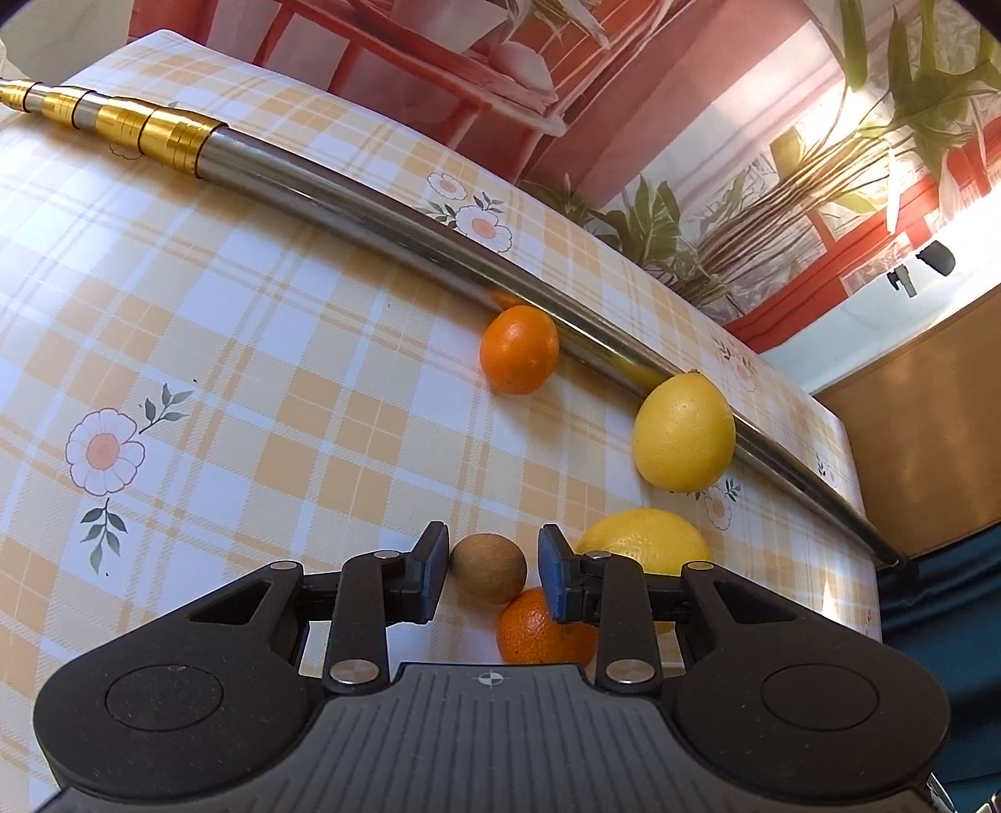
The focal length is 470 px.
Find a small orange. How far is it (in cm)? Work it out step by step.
Location: (519, 348)
Opposite edges: (519, 305), (519, 394)
Apparent span = 394 − 305 = 89 px
Actual span ≈ 3.9 cm
Distance = focal length × actual span / apparent span = 470 × 3.9 / 89 = 20.6 cm
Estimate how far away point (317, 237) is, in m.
0.20
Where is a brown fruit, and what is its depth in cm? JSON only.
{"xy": [488, 566], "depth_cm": 15.4}
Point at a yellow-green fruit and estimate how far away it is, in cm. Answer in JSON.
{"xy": [682, 430], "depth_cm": 21.1}
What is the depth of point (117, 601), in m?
0.10
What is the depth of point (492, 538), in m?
0.16
